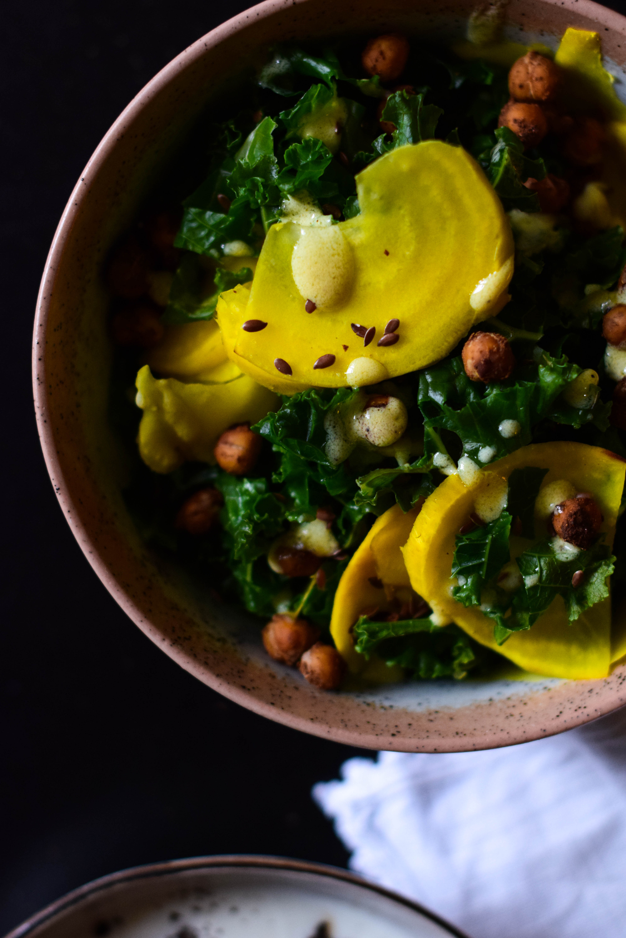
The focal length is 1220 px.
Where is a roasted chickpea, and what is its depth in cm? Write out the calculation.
Pixel: (129, 269)
Opposite edges: (125, 298), (133, 234)
Size in the image = √((133 - 125)² + (298 - 234)²) = 64 px
True size ≈ 1.3 cm
Depth = focal length × true size / size in the image = 1220 × 1.3 / 64 = 24.8 cm
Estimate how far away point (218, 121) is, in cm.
25.6
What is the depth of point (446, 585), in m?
0.242
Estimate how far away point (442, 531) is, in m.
0.236
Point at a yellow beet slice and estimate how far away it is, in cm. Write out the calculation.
Pixel: (378, 275)
Opposite edges: (240, 362), (496, 199)
Size in the image = √((496 - 240)² + (362 - 199)²) = 303 px
True size ≈ 5.8 cm
Depth = focal length × true size / size in the image = 1220 × 5.8 / 303 = 23.4 cm
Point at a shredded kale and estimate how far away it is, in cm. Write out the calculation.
Pixel: (500, 403)
Opposite edges: (419, 407), (602, 405)
Size in the image = √((602 - 419)² + (407 - 405)²) = 183 px
True size ≈ 3.5 cm
Depth = focal length × true size / size in the image = 1220 × 3.5 / 183 = 23.3 cm
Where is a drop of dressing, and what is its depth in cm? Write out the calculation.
Pixel: (323, 265)
Opposite edges: (318, 227), (327, 308)
Size in the image = √((327 - 318)² + (308 - 227)²) = 81 px
True size ≈ 1.6 cm
Depth = focal length × true size / size in the image = 1220 × 1.6 / 81 = 24.1 cm
